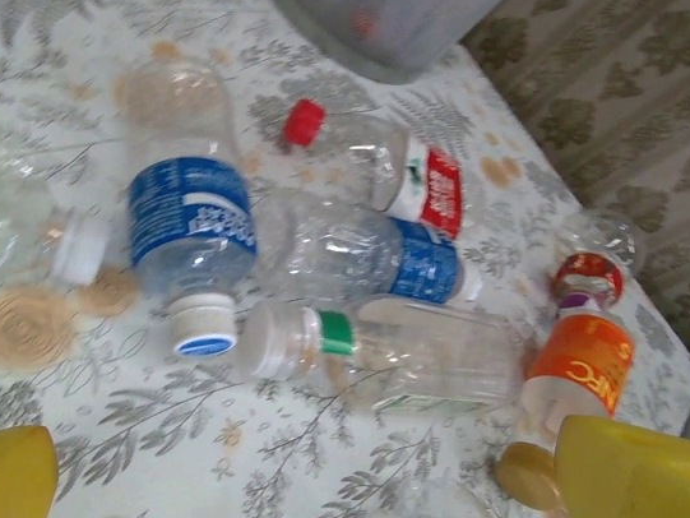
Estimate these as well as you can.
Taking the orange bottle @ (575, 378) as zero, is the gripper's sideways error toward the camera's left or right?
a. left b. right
a

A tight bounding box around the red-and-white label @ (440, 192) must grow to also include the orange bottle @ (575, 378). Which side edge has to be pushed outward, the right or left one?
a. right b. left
a

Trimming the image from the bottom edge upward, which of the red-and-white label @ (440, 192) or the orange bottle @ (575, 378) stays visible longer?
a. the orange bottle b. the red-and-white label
b

